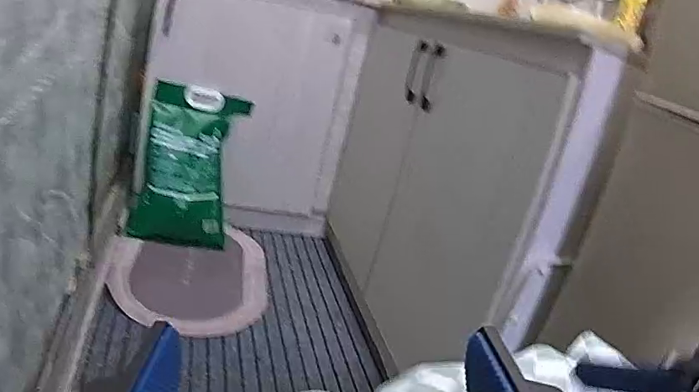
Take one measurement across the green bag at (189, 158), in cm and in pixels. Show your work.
Real size ≈ 42.3 cm
Opposite edges: (172, 244), (204, 88)
Size in the image = √((204 − 172)² + (244 − 88)²) = 159 px
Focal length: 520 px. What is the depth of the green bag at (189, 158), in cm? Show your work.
Distance = focal length × real size ÷ size in the image = 520 × 42.3 ÷ 159 = 138.3 cm
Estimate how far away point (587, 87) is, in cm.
56.8
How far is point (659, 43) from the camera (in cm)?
49.7
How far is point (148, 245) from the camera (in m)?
1.265
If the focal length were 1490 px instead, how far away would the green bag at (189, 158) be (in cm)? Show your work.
Distance = focal length × real size ÷ size in the image = 1490 × 42.3 ÷ 159 = 396.4 cm
